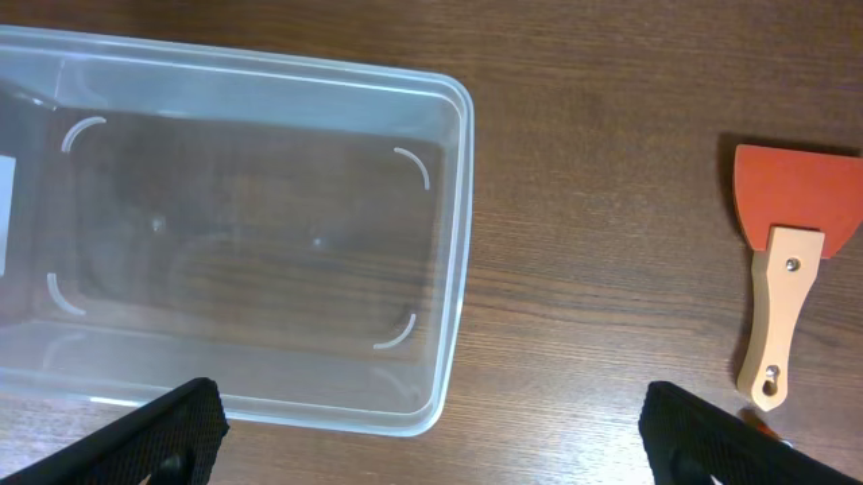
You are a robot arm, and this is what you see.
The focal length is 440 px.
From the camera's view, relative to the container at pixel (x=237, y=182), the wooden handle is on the right.
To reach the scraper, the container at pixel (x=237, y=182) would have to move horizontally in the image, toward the right.
